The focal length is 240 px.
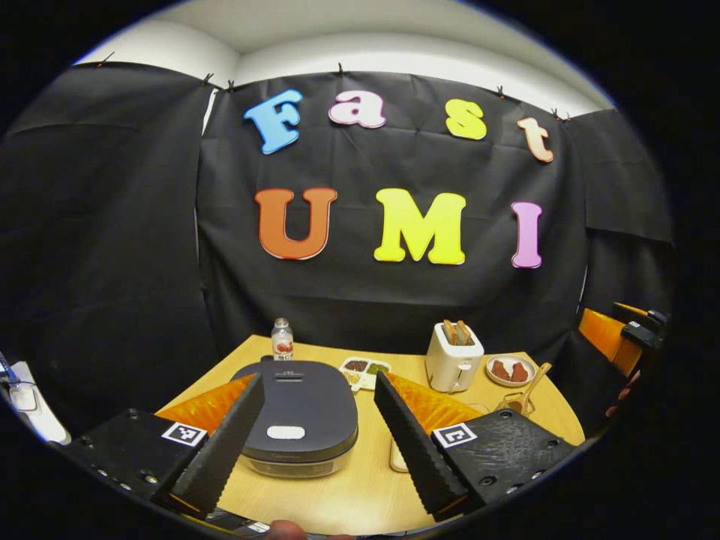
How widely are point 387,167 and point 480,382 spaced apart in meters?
0.86

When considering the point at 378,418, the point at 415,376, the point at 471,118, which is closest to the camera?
the point at 378,418

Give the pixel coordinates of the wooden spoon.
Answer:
(541, 372)

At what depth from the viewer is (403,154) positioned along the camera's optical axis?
2.533 feet

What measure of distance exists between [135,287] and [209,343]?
0.47 meters

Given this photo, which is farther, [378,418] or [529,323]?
[529,323]

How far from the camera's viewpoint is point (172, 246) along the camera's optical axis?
68.5cm

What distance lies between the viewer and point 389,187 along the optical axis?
0.81 metres

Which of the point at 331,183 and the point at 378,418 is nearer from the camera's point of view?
the point at 378,418

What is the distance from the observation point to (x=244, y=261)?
85.1 cm

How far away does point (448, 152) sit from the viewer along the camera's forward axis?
0.75 metres

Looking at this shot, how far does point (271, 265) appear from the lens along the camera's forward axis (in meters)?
0.86

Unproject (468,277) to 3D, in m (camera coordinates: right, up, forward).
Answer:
(0.404, -0.032, 0.825)

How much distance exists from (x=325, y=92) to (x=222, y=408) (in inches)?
44.57

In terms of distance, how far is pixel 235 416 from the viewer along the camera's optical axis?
0.08 m

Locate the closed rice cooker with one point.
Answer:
(299, 411)

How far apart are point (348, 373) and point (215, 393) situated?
0.60 metres

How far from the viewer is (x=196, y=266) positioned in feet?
2.66

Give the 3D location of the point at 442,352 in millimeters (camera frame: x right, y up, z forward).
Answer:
(214, -233, 545)

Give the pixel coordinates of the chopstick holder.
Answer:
[514,403]
